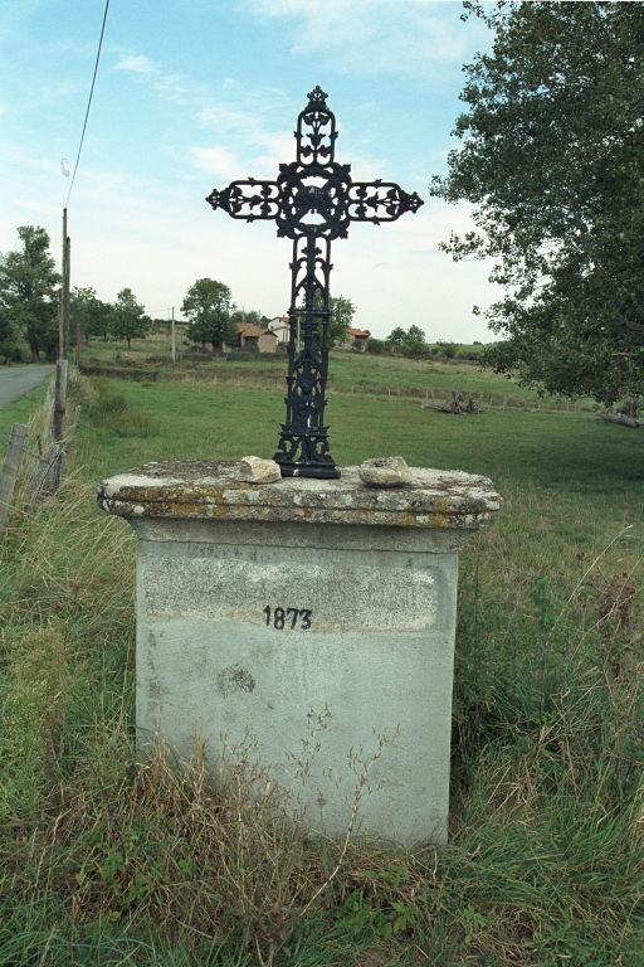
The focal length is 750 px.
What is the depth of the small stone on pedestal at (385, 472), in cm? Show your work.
Endpoints: (358, 474), (410, 471)
Real size ≈ 20.1 cm
Apparent size = √((410 − 358)² + (474 − 471)²) = 52 px
Distance from the camera = focal length × real size / apparent size = 750 × 20.1 / 52 = 289.9 cm
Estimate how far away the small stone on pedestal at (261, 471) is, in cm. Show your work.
Endpoints: (237, 467), (281, 476)
Real size ≈ 17.8 cm
Apparent size = √((281 − 237)² + (476 − 467)²) = 45 px
Distance from the camera = focal length × real size / apparent size = 750 × 17.8 / 45 = 296.7 cm
